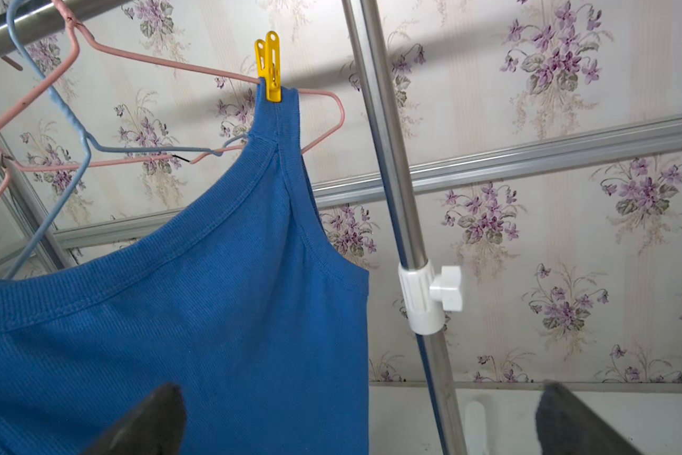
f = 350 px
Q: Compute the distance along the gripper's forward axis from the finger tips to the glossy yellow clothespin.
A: approx. 26.2 cm
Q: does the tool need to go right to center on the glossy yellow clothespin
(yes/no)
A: no
